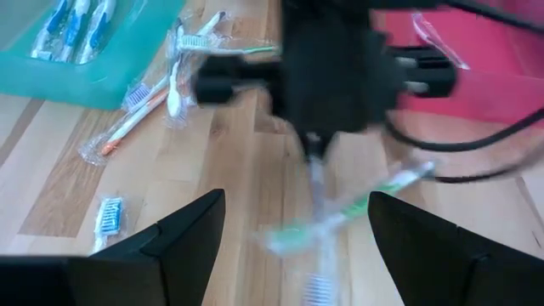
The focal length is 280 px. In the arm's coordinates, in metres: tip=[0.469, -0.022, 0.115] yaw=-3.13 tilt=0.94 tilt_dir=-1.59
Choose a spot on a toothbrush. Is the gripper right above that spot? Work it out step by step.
Toothbrush: pixel (103, 14)
Going straight down, the gripper lands at: (277, 266)
Offset right in the image ≈ -0.217 m
Offset up in the image ≈ 0.288 m
Image right, in the arm's axes = (cos(yaw), sin(yaw)) = (cos(-3.13), sin(-3.13)) = (-1.000, -0.012)
Image up, in the arm's axes = (-sin(yaw), cos(yaw)) = (0.012, -1.000)
Move = offset right × image right + offset up × image up = -0.217 × (-1.000, -0.012) + 0.288 × (0.012, -1.000) = (0.220, -0.285) m
Goal = tip + move = (0.469, -0.022) + (0.220, -0.285) = (0.689, -0.307) m
Length of the move = √(0.220² + (-0.285)²) = 0.360 m
Lined up (within 0.02 m)? 0.360 ≥ 0.02, so no
